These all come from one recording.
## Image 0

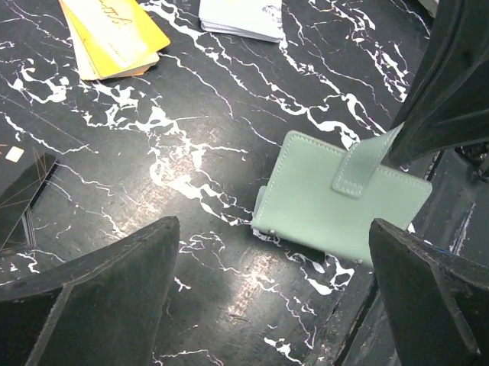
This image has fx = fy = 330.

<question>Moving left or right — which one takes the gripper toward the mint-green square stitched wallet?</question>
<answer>right</answer>
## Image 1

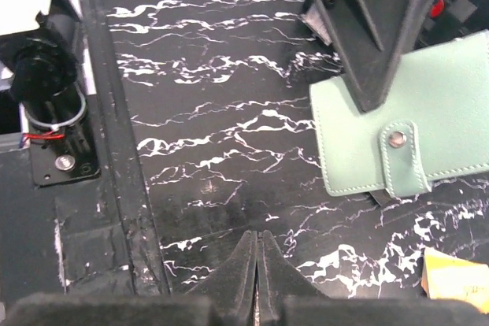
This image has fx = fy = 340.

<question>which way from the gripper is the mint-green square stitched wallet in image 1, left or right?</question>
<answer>right</answer>
